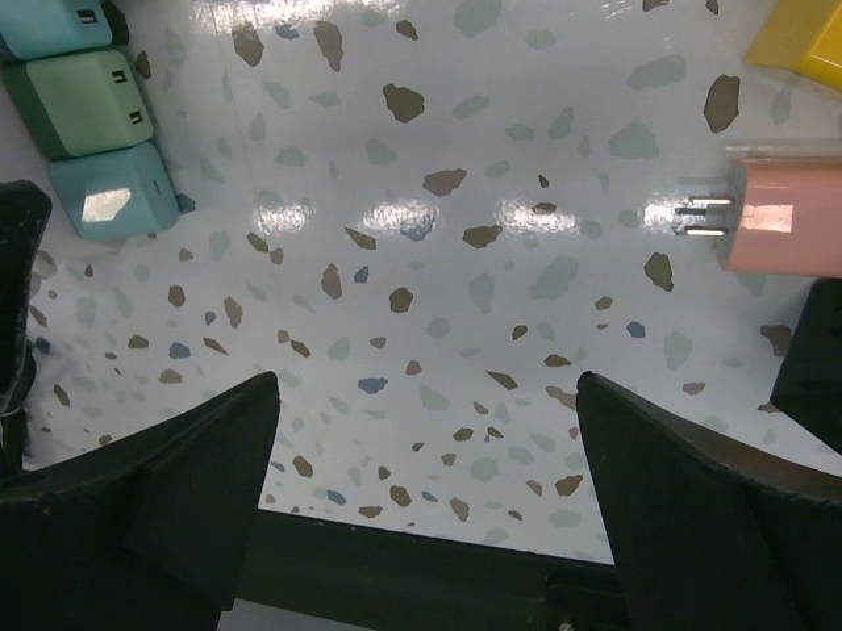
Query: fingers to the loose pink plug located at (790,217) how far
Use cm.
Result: 14.6 centimeters
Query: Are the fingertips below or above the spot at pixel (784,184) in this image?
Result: below
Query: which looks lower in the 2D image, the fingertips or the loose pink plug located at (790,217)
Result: the fingertips
